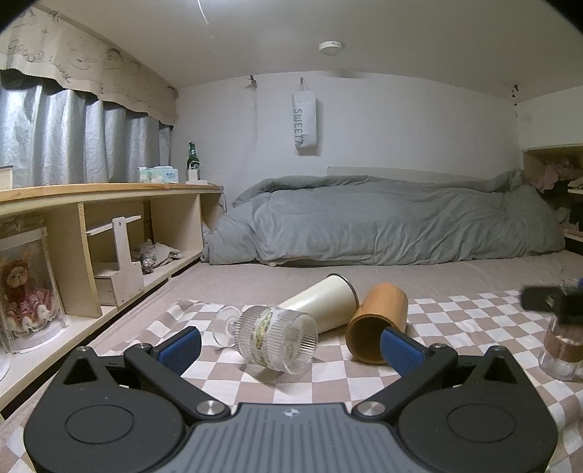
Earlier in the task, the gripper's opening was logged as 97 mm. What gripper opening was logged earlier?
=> The gripper's opening was logged as 97 mm.
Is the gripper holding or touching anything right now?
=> Nothing, it looks empty
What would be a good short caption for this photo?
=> Open gripper above a checkered cloth
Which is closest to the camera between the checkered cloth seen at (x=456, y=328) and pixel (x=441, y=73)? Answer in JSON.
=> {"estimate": "checkered cloth seen at (x=456, y=328)"}
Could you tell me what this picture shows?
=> A black two-fingered gripper reaches over a checkered cloth with a clear ribbed container and white and orange-brown cylindrical objects lying on it, in a room with a bed-like grey cover and wooden shelves.
